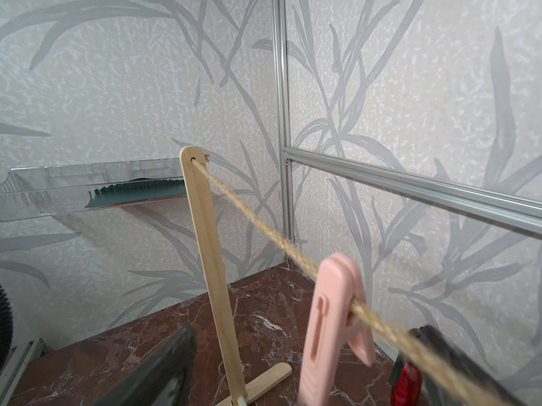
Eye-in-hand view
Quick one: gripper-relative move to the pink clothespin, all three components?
1.0 cm right, 1.8 cm up, 1.0 cm back

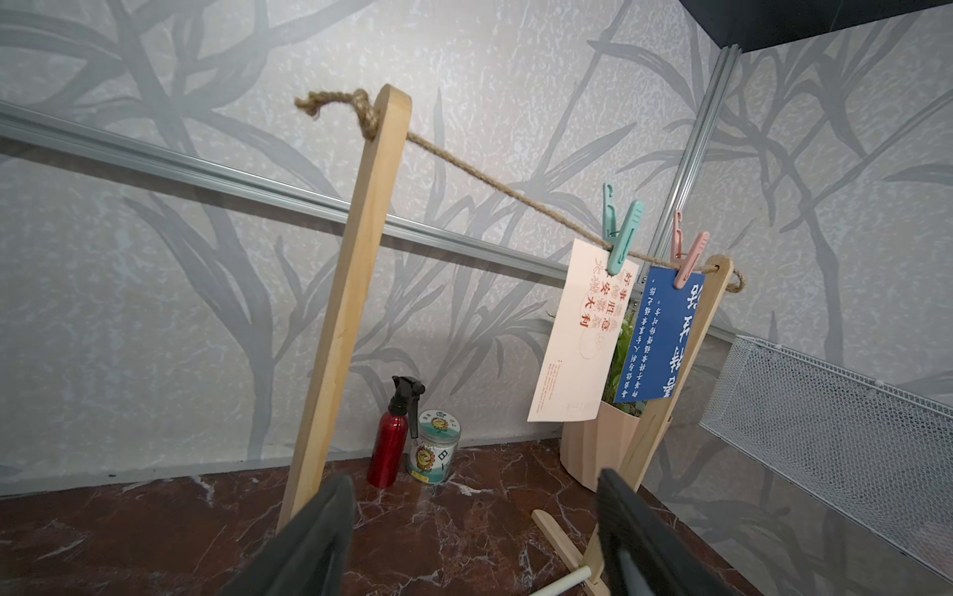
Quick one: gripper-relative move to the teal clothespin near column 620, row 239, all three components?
12.1 cm right, 0.3 cm up, 20.3 cm forward

